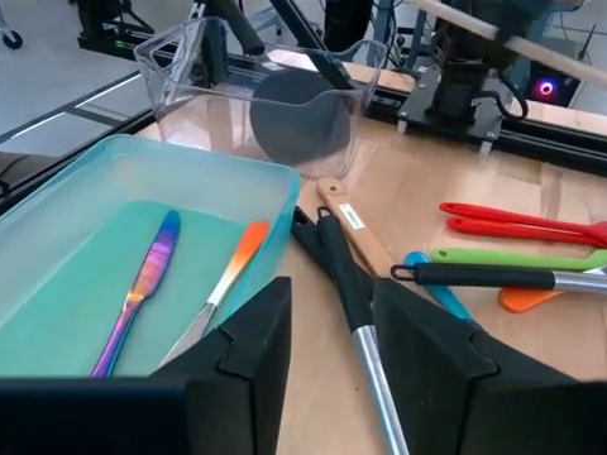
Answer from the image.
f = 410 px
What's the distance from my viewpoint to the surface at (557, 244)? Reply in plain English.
39.3 cm, roughly.

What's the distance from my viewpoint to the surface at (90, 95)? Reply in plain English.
238.7 cm, roughly.

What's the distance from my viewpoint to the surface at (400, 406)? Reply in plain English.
8.7 cm, roughly.

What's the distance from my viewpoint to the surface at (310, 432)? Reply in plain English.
25.0 cm, roughly.

